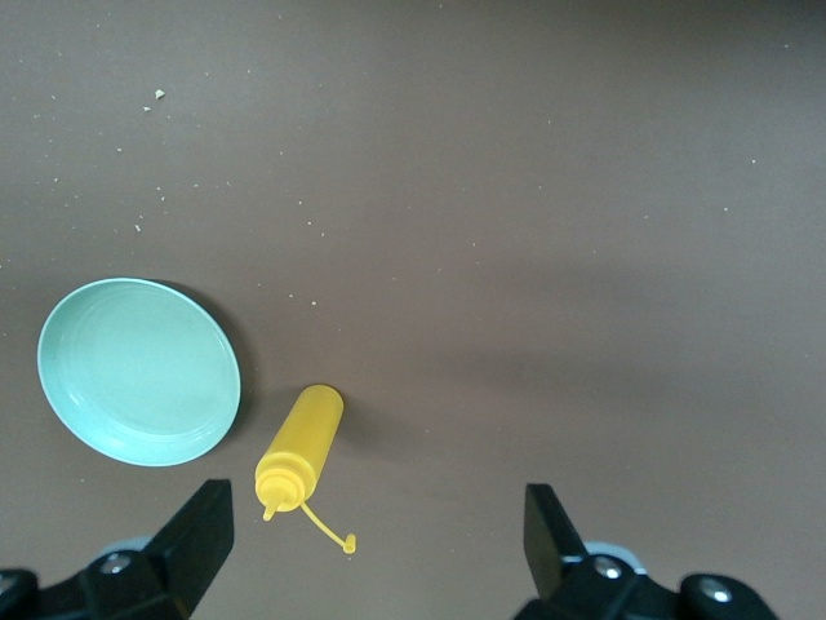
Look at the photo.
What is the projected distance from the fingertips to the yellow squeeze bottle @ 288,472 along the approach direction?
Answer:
Approx. 20.1 cm.
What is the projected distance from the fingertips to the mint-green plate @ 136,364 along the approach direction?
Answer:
Approx. 34.2 cm.
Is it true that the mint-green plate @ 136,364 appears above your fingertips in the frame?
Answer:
Yes.
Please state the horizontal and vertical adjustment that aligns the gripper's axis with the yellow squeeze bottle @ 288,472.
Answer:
Left by 8.3 cm, down by 8.3 cm.
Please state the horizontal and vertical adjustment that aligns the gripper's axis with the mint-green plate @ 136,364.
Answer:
Left by 27.1 cm, down by 3.3 cm.
